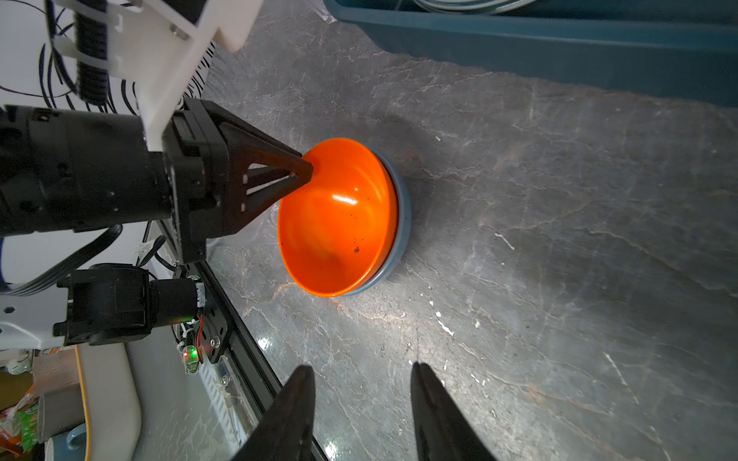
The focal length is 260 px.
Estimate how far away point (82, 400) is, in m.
0.502
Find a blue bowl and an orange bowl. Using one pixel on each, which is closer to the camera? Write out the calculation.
Blue bowl: at (401, 188), depth ≈ 18.6 cm
Orange bowl: at (336, 221), depth ≈ 24.0 cm
Depths: 18.6 < 24.0
Closer: blue bowl
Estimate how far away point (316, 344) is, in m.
0.269
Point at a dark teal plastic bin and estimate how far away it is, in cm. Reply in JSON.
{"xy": [652, 47], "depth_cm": 9.2}
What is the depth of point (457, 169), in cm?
20.1
